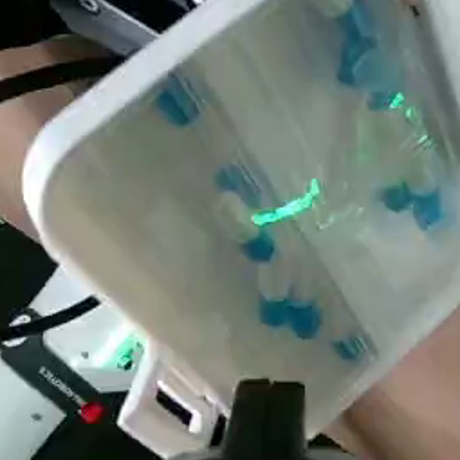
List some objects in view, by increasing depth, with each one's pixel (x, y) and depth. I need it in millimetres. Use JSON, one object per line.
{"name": "white pill", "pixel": [233, 217], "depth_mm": 147}
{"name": "white pill", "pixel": [275, 278], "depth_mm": 159}

